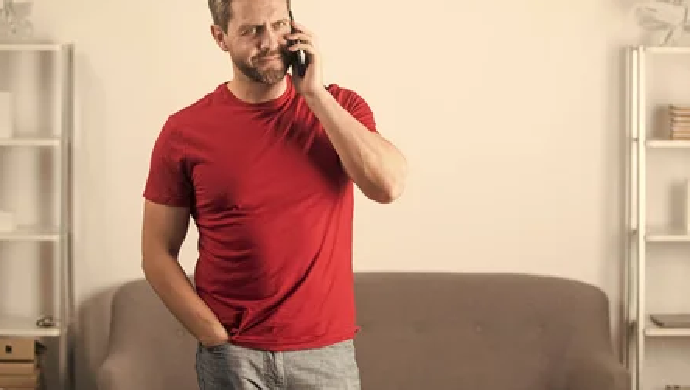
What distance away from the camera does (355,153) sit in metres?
2.25

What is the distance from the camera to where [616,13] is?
4.69 m

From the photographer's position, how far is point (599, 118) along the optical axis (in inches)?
185

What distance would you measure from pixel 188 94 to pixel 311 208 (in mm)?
2528

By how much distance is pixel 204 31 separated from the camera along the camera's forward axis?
4.69m

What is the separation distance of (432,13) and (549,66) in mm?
507

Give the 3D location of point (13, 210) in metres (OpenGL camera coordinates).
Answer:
(-1.32, -0.06, -4.77)

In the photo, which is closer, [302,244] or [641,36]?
[302,244]

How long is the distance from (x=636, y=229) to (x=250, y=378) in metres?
2.69

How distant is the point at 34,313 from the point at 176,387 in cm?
76

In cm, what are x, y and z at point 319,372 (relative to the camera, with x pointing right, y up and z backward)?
(-5, -33, -223)

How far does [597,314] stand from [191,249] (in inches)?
63.1

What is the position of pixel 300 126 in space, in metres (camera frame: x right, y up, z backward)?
(-0.09, 0.13, -2.33)

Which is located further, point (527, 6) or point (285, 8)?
point (527, 6)

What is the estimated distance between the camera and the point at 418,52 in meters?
4.70

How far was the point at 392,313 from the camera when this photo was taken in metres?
4.51

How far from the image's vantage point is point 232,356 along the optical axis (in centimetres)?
225

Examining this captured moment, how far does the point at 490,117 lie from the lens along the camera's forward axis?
472cm

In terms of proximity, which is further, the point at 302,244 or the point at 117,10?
the point at 117,10

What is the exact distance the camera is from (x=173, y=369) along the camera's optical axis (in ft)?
14.6

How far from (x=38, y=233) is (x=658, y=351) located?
2.47 m
